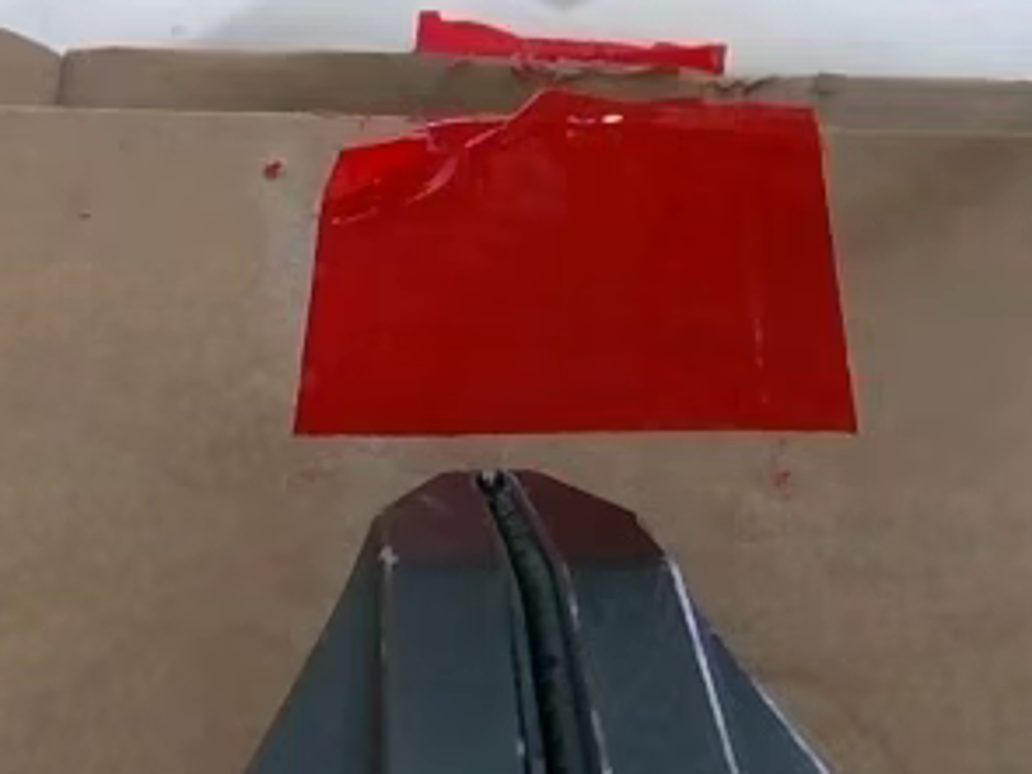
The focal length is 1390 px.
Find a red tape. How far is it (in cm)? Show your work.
Location: (575, 267)
Endpoints: (314, 264), (832, 259)
Span in the image = sqrt((832 - 314)^2 + (264 - 259)^2) = 518 px
Physical span: about 4.5 cm
Depth = focal length * physical span / span in the image = 1390 * 4.5 / 518 = 12.1 cm
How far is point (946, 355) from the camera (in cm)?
11.3
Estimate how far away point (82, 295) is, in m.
0.123
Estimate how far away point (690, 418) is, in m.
0.112
